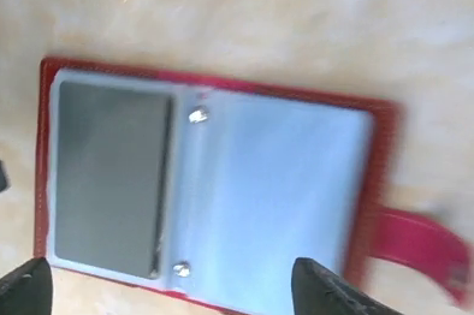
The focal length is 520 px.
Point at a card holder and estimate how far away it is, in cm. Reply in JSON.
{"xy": [212, 176], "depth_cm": 22.0}
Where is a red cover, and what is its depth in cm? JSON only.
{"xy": [396, 236], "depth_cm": 20.6}
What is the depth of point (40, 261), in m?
0.138
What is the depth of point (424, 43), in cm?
18.8
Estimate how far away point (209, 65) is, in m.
0.217
